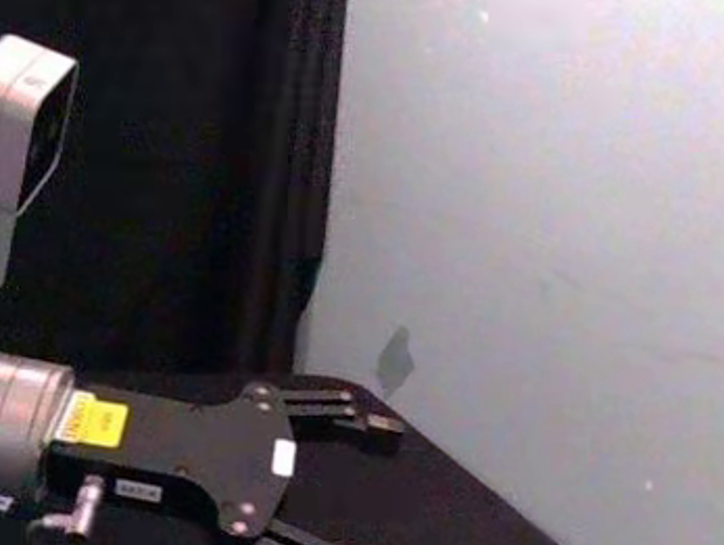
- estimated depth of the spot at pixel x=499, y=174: 69 cm
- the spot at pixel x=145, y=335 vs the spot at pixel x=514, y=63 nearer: The spot at pixel x=514, y=63
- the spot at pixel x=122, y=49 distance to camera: 89 cm
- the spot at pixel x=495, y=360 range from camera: 68 cm
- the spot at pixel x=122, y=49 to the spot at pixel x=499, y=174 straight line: 45 cm
